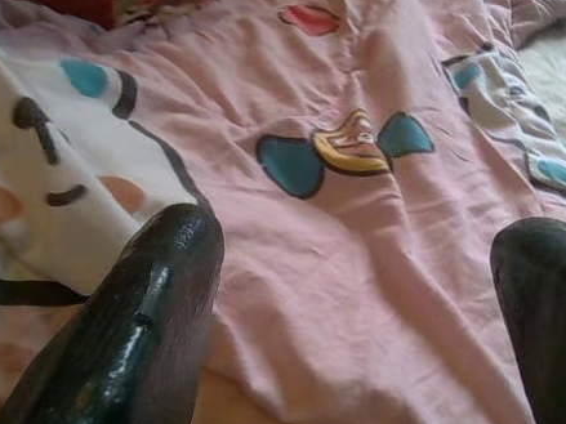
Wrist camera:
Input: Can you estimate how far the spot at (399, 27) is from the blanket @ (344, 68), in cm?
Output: 8 cm
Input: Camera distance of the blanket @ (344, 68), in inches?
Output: 17 in
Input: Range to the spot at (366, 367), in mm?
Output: 237 mm
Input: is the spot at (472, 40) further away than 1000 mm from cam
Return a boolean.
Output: false
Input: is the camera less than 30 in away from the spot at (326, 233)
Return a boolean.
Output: true
